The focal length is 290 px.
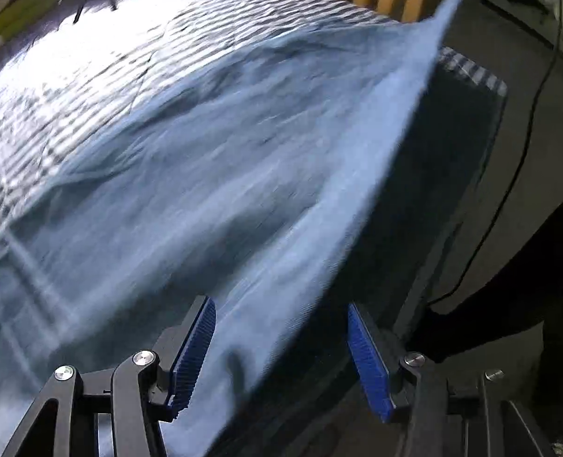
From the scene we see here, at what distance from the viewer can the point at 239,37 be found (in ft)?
1.06

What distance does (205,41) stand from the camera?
12.57 inches

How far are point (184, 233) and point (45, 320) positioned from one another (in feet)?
0.39

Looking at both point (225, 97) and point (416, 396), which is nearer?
point (416, 396)

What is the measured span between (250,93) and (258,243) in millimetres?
148

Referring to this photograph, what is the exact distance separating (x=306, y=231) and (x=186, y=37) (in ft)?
1.16

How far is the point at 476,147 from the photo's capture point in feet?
0.73

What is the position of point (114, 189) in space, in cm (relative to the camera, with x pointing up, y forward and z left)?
(2.9, 18.6, 12.4)

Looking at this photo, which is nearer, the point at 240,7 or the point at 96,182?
the point at 96,182

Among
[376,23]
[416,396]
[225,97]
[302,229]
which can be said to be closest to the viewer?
[416,396]

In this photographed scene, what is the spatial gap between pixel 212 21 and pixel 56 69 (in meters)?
0.28

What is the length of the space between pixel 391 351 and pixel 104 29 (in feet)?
2.12

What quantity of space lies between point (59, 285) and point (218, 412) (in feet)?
0.45

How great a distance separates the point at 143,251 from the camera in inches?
6.52

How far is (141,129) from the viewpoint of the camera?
215mm

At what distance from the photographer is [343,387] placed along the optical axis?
5.15 inches

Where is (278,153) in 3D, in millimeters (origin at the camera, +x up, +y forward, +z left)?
(54, 204, 2)

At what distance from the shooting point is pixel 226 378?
0.411 feet

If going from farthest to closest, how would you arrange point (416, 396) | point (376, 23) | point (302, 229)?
1. point (376, 23)
2. point (302, 229)
3. point (416, 396)

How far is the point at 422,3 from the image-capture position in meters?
0.35

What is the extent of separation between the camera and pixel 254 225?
0.575 ft

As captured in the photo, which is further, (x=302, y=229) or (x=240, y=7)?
(x=240, y=7)

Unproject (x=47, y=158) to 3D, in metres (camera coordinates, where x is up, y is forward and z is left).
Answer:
(0.072, 0.220, 0.244)
